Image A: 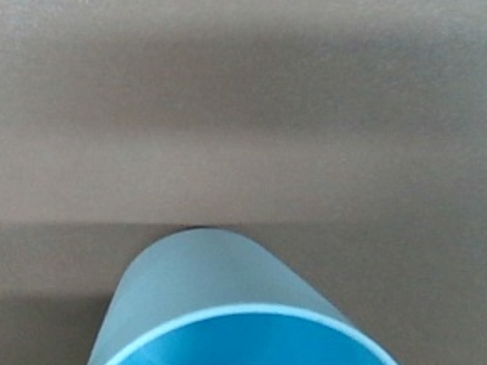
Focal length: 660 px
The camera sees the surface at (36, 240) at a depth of 20.0cm.
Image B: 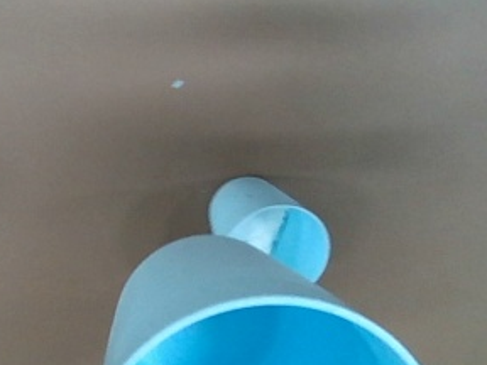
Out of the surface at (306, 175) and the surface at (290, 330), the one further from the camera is the surface at (306, 175).
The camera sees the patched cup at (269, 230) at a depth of 50.2cm.
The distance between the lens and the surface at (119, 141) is 48.4cm.
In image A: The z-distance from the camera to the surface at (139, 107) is 19.6cm.
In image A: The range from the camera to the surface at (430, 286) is 22.7cm.
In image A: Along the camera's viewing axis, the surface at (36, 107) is 19.1cm out.
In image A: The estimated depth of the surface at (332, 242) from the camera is 21.7cm.
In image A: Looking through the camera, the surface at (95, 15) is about 18.8cm away.
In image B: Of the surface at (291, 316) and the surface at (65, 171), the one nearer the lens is the surface at (291, 316).
